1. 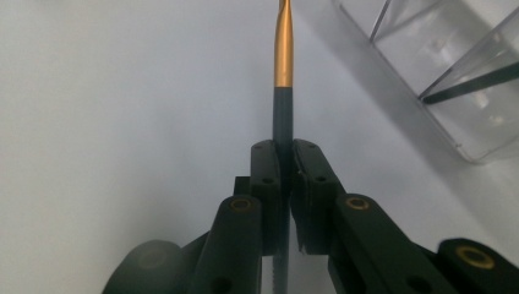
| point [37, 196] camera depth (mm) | 155 |
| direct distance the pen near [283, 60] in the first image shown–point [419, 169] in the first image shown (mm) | 94 |
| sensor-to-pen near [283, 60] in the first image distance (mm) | 85 |
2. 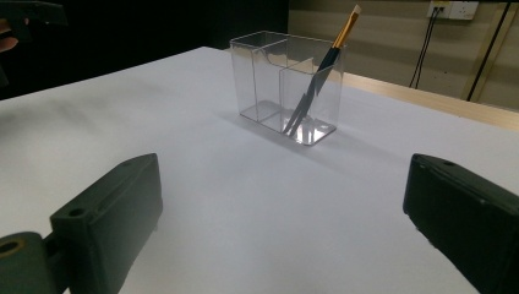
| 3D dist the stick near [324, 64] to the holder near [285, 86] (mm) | 47 |
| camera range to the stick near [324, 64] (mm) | 278 |
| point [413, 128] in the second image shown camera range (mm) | 315 |
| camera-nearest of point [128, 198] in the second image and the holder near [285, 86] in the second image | point [128, 198] in the second image |
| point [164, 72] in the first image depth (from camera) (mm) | 162 |
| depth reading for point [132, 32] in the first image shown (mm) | 172 |
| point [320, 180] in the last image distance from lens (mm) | 255 |
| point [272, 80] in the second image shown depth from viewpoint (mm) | 291 |
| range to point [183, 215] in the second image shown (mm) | 231 |
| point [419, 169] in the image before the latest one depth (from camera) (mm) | 131 |
